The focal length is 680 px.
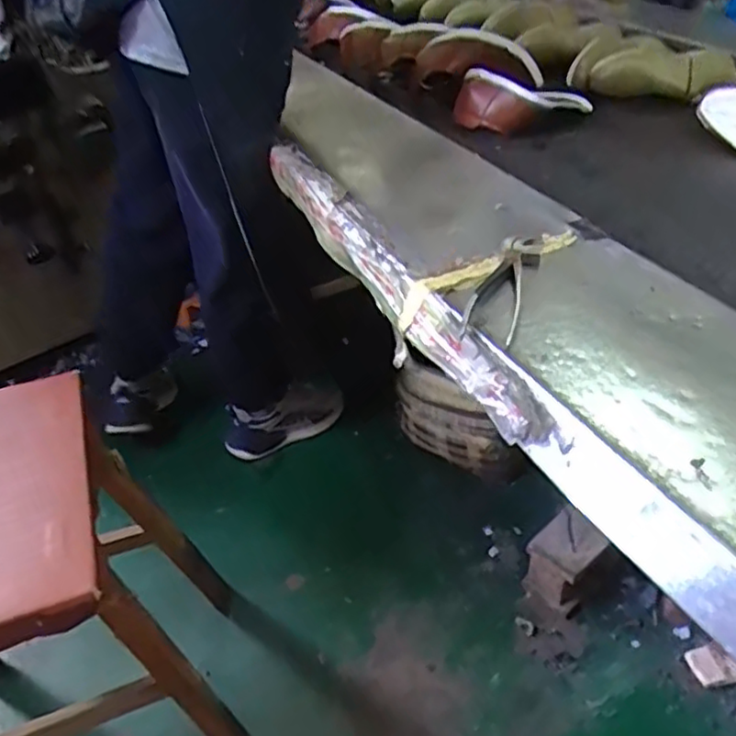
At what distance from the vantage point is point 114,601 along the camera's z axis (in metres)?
0.75

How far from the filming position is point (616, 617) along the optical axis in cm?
115.7

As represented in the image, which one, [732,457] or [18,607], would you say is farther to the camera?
[18,607]

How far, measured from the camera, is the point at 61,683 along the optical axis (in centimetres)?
111.6

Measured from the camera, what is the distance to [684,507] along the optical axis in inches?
18.23

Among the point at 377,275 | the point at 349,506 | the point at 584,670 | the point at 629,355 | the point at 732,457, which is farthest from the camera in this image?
the point at 349,506

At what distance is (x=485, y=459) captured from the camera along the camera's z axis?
1.35 meters

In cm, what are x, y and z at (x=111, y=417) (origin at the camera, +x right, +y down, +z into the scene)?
(-51.6, 9.9, 136.7)

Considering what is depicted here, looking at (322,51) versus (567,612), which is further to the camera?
(322,51)

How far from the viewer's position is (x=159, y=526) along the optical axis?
0.96 meters

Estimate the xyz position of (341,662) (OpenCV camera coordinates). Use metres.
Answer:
(-0.042, 0.476, 1.100)

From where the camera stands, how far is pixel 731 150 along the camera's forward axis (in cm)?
102.3

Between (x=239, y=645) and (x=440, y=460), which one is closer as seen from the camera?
(x=239, y=645)

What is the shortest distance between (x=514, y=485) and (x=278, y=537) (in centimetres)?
47.8

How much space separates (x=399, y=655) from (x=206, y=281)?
2.568 ft

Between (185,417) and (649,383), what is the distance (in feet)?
3.68

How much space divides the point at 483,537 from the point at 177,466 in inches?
24.99

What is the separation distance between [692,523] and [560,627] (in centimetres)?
77.2

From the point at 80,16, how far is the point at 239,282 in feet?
1.89

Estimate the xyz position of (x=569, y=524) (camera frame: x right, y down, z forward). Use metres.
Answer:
(0.334, 0.259, 1.127)

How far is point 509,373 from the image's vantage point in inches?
23.15

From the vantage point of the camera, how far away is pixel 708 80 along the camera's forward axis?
3.850 feet

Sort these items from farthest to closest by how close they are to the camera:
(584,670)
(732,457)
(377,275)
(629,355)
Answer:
1. (584,670)
2. (377,275)
3. (629,355)
4. (732,457)
